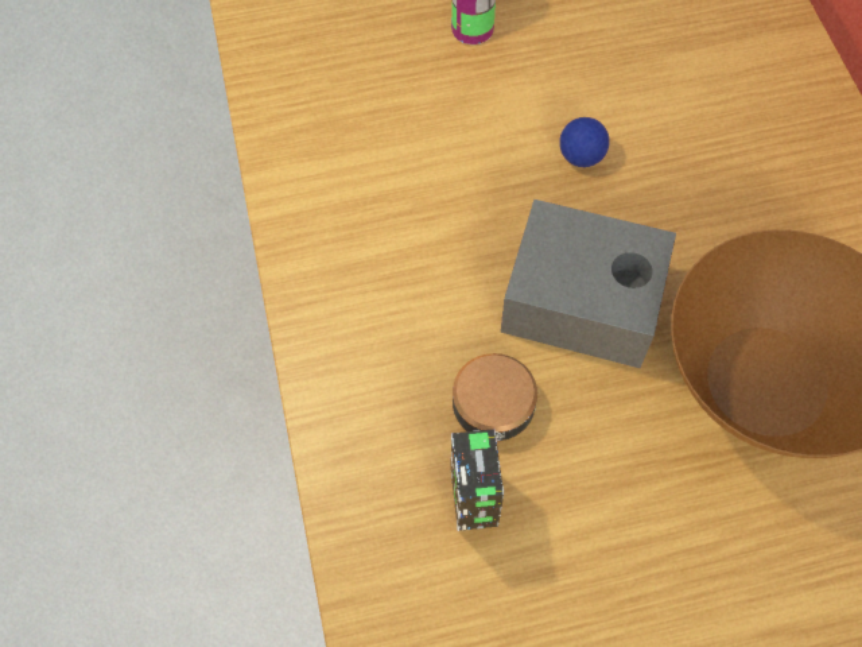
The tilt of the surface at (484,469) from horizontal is 0 degrees.
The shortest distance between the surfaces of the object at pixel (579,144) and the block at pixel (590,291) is 95 mm.
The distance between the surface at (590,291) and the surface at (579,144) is 204 mm.
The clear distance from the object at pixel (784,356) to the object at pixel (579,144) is 199 mm.
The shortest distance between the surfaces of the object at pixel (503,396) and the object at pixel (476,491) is 25 mm.
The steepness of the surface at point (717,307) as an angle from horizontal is 57 degrees.
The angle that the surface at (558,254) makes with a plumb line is 90 degrees.
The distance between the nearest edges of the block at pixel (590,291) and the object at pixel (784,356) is 17 mm.
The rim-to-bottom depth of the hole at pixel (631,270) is 36 mm.
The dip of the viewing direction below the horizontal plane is 63 degrees.
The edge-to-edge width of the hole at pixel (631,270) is 42 mm.
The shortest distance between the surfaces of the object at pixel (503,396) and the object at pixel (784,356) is 139 mm.
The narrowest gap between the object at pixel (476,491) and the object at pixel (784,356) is 183 mm.
